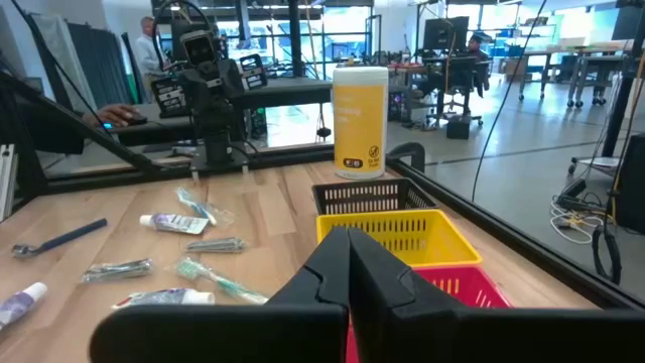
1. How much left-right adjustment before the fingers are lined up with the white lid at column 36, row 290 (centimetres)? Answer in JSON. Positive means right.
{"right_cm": -31.3}
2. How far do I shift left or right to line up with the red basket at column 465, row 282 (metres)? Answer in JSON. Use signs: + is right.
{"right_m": 0.120}
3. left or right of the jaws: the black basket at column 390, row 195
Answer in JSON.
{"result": "right"}
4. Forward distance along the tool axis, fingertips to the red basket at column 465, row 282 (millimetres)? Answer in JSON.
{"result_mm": 148}
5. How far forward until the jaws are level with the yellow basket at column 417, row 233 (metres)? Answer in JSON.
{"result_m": 0.262}
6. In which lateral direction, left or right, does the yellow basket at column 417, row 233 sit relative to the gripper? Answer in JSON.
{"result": "right"}
